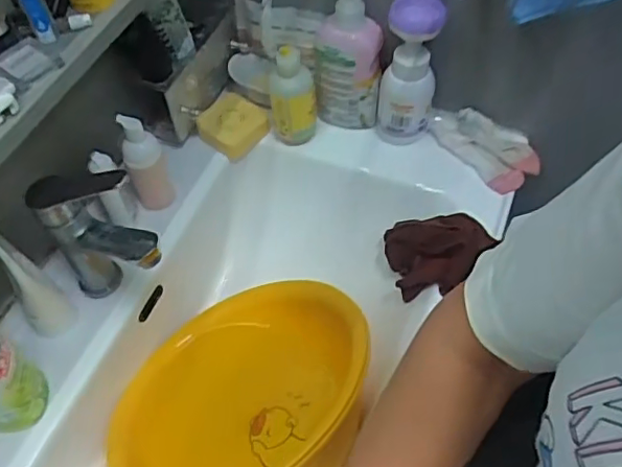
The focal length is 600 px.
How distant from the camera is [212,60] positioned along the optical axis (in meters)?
0.871

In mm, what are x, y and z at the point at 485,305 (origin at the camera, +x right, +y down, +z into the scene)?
(106, 44, 369)

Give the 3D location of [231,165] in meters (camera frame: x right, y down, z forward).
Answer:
(-0.115, -0.098, 0.864)

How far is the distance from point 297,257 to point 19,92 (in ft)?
1.578

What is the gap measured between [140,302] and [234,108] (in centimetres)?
31.0

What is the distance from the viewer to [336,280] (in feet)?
2.783

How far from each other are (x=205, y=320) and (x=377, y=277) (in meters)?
0.245

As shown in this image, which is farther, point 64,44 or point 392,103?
point 392,103

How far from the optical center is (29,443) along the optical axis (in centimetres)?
64.6

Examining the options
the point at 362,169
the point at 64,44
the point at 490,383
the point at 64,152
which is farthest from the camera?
the point at 362,169

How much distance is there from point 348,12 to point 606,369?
579 mm

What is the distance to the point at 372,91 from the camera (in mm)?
816

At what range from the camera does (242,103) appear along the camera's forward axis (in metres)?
0.874

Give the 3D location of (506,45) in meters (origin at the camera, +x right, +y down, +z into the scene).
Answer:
(0.242, -0.233, 0.762)

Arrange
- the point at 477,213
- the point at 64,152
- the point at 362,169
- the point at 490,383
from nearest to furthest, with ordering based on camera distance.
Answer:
the point at 490,383, the point at 64,152, the point at 477,213, the point at 362,169

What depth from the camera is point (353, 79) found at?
0.795 metres

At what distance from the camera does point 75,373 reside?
692mm

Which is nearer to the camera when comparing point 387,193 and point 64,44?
point 64,44

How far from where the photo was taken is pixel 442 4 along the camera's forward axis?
721mm

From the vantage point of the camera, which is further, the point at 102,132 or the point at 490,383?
the point at 102,132

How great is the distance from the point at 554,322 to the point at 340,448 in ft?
1.232

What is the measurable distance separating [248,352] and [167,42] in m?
0.418

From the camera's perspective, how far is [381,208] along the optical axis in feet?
2.759
